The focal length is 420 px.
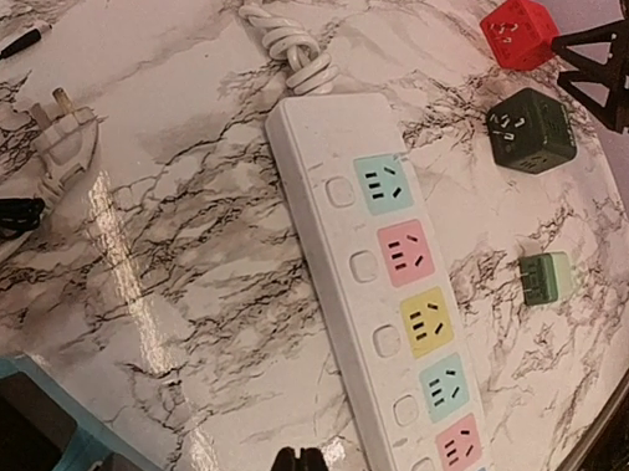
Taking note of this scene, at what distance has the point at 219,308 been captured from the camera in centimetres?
21.4

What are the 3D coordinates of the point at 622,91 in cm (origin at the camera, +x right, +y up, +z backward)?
(28.2, 13.3, -29.9)

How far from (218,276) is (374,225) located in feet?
0.293

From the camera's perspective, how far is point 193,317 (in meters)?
0.207

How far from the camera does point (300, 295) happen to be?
0.771 ft

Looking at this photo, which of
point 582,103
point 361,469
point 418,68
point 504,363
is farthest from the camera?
point 582,103

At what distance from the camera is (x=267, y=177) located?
24.3 centimetres

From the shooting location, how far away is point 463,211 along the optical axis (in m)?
0.307

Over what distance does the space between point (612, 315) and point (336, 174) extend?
1.261ft

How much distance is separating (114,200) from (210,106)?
0.081 metres

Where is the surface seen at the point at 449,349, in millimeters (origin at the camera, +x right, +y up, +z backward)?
(81, -67, -235)

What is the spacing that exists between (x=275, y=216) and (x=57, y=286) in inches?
4.93

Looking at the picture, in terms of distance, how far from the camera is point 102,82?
0.212 metres

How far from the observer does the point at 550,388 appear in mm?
315

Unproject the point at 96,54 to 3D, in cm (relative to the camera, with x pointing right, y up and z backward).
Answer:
(-13.0, 11.0, -21.3)

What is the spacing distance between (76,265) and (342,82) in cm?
21.0

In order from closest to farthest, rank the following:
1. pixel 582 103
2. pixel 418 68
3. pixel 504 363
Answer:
pixel 504 363
pixel 418 68
pixel 582 103

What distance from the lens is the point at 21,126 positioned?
0.186 meters

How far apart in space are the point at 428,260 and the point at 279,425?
12.7 centimetres

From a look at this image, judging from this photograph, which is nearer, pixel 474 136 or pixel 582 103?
pixel 474 136

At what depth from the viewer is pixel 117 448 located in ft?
0.510

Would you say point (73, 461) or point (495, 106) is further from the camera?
point (495, 106)

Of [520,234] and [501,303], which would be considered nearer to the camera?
[501,303]
